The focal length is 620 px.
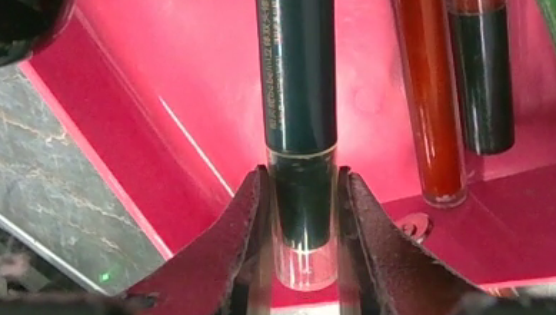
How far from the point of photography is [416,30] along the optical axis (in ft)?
0.481

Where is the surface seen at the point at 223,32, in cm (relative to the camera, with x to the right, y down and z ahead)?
(-1.6, -3.8, 18.6)

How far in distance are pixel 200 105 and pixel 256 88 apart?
2.5cm

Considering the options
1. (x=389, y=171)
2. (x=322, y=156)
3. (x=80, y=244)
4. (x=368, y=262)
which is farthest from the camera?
(x=80, y=244)

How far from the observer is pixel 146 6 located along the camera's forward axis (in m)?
0.195

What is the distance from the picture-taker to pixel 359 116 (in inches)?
6.99

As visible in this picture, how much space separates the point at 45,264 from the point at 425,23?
384 millimetres

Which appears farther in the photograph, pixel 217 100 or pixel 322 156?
pixel 217 100

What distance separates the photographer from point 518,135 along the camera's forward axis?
15.5 centimetres

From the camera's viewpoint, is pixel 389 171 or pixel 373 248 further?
pixel 389 171

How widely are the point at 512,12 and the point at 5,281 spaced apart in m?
0.440

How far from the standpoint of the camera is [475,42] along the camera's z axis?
0.140 meters

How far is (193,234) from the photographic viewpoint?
220mm

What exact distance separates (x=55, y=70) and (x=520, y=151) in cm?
14.2

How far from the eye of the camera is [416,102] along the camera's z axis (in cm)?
15.9

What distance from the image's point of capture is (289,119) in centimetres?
13.1

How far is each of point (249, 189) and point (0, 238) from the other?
1.293ft

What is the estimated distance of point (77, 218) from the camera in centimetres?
41.1

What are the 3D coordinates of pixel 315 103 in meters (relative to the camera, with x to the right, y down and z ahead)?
(0.008, -0.011, 0.130)

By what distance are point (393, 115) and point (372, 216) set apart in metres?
0.066

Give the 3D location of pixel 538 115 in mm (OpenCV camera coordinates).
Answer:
(65, -10, 150)

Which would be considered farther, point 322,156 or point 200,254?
point 322,156

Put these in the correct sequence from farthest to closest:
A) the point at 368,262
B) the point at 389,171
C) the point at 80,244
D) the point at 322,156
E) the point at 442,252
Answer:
the point at 80,244
the point at 389,171
the point at 442,252
the point at 322,156
the point at 368,262
